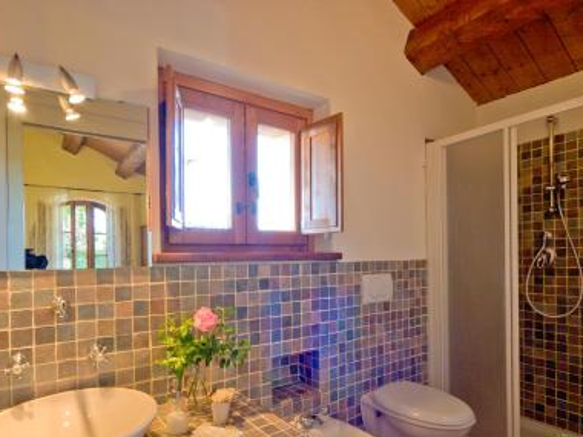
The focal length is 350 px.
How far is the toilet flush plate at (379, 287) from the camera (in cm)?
216.0
